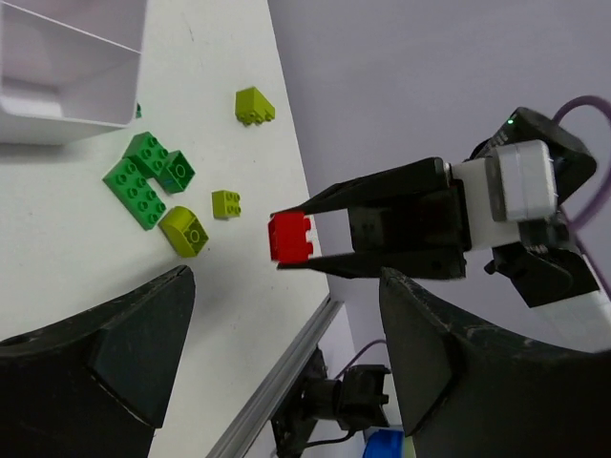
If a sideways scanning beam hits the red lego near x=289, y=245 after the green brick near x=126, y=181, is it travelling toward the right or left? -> right
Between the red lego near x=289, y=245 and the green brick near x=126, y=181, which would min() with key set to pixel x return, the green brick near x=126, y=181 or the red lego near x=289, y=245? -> the green brick
